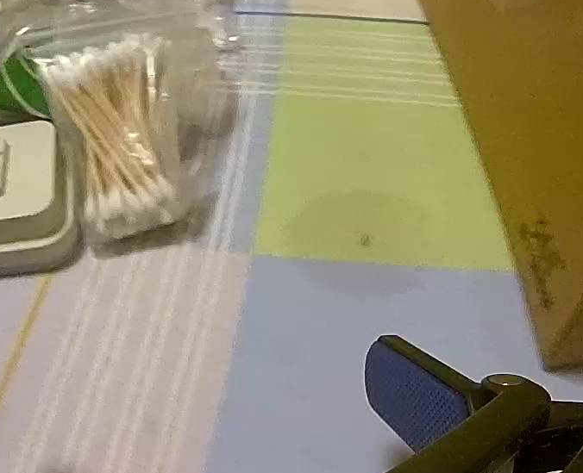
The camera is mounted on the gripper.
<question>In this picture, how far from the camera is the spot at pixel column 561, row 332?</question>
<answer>0.198 m</answer>
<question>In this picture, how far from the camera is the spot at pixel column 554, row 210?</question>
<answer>0.202 m</answer>
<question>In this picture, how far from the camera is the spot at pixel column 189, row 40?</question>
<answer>0.252 m</answer>
